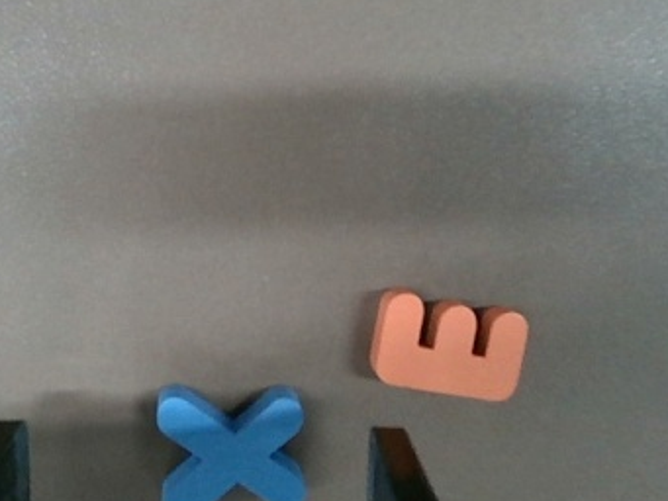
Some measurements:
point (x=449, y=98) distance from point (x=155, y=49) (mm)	65
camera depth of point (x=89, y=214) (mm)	161
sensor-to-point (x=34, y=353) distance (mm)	164
